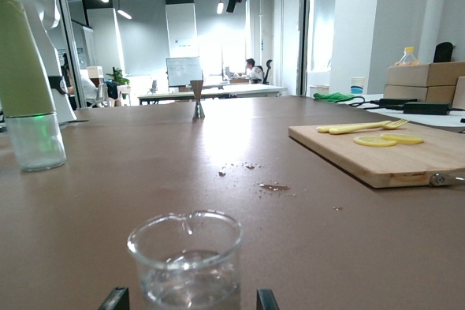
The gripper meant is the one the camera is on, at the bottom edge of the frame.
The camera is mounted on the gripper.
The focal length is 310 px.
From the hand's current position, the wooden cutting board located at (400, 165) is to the right.
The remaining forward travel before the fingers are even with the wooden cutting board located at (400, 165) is 186 millimeters.
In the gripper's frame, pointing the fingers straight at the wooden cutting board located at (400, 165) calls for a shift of 223 millimeters to the right and 67 millimeters up.
